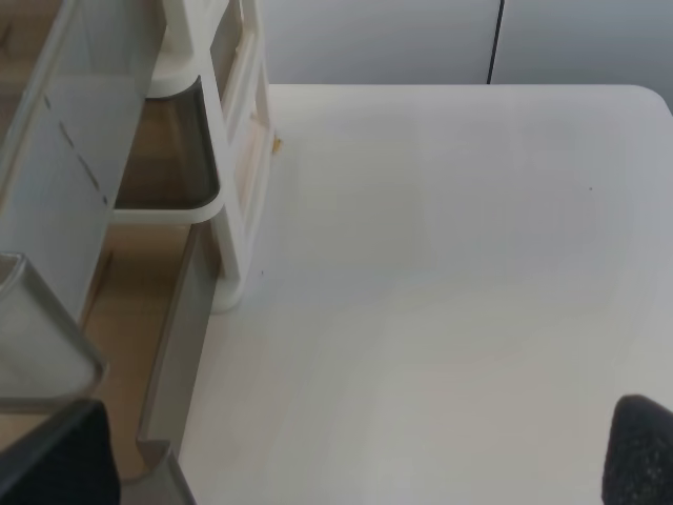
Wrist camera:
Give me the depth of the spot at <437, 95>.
62.2 cm
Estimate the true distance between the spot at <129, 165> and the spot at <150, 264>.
12.9 cm
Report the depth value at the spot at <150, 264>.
47.1 cm
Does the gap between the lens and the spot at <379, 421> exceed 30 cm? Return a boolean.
True
